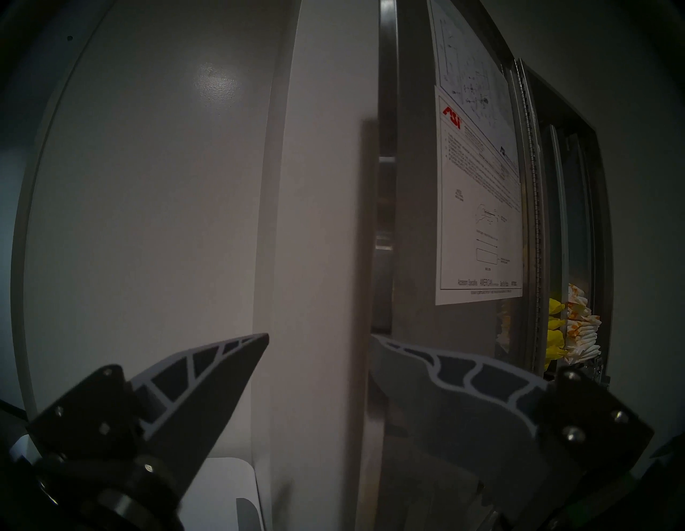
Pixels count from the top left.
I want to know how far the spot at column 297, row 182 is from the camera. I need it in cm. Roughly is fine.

Approximately 23 cm.

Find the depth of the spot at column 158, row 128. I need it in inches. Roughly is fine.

Looks like 17 in.

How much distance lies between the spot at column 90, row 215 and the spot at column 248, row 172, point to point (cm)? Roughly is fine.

Best guess: 29 cm.

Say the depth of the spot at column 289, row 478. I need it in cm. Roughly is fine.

The spot at column 289, row 478 sits about 22 cm away.

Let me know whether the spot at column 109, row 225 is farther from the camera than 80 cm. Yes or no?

no

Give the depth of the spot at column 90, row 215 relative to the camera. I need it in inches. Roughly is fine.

It's 15 in away.

